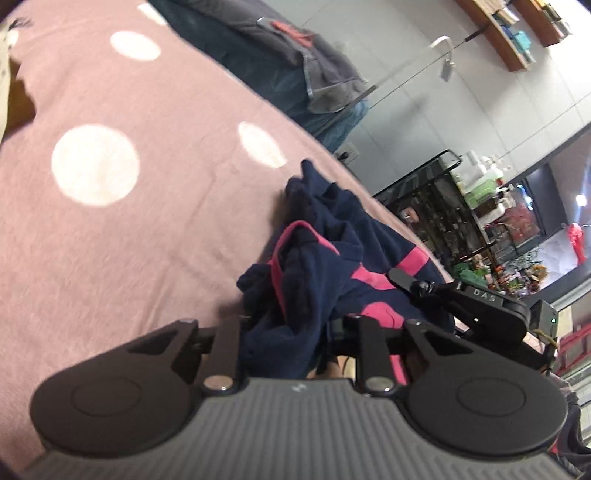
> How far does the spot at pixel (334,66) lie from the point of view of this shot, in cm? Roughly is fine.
70 cm
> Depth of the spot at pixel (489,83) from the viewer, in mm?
912 mm
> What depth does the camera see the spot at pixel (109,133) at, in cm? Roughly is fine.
14 cm
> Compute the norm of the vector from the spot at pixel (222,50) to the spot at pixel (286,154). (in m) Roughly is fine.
0.59 m
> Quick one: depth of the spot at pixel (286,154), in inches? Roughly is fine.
12 in
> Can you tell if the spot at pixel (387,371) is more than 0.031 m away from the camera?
yep
